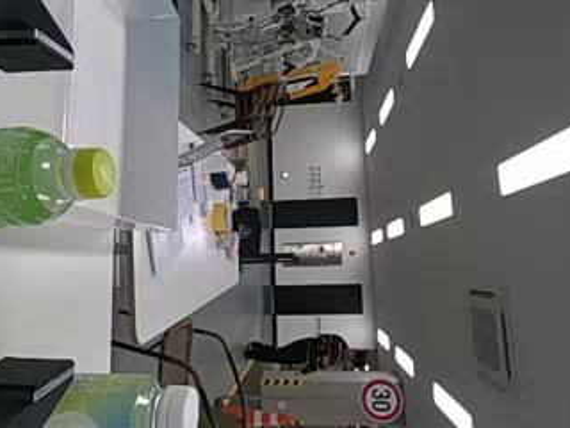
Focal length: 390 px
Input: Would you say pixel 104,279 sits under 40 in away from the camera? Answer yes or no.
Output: yes
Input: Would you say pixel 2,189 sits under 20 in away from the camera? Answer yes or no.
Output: yes
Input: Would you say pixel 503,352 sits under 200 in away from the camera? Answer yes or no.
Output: yes
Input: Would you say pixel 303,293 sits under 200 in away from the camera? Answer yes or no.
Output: no
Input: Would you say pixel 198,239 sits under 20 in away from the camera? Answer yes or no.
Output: no
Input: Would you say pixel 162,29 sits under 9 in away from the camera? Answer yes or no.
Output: no
